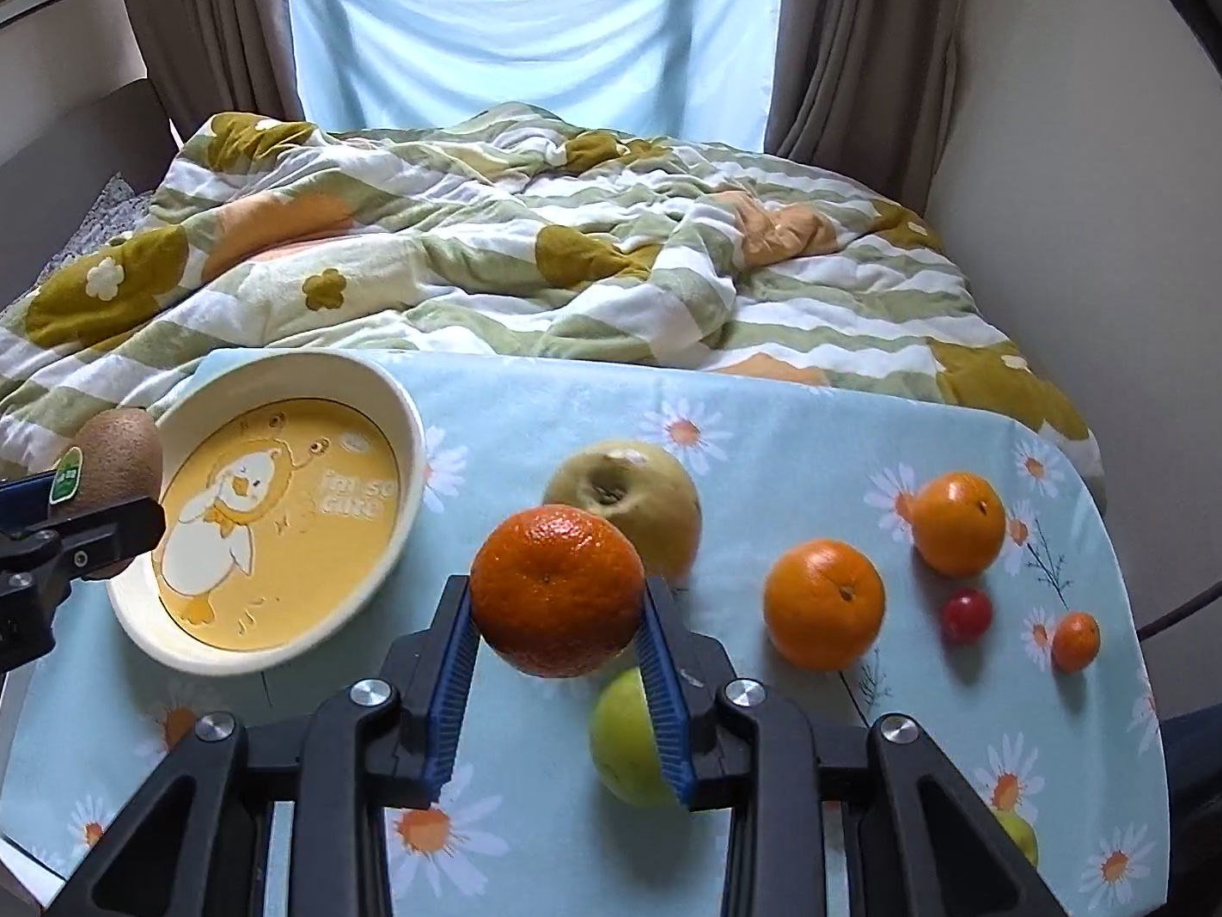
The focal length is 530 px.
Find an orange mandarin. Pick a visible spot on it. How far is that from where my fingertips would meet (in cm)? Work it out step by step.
Where the fingertips would meet: at (556, 607), depth: about 12.9 cm
Orange mandarin: at (557, 587), depth: about 9.7 cm
Forward = object depth - fingertip depth = 9.7 - 12.9 = -3.2 cm
Right of the fingertips: about 0.0 cm
Down from the fingertips: about -1.3 cm
Total distance = sqrt(forward^2 + right^2 + down^2) = sqrt((-3.2)^2 + 0.0^2 + (-1.3)^2) = 3.5 cm
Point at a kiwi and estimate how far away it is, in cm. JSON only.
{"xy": [120, 455], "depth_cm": 12.9}
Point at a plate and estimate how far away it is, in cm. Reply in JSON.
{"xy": [395, 423], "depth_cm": 27.1}
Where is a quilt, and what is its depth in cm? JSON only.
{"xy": [516, 252], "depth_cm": 66.5}
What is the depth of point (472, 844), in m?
0.17
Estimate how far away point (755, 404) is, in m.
0.31
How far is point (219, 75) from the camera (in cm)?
88.4
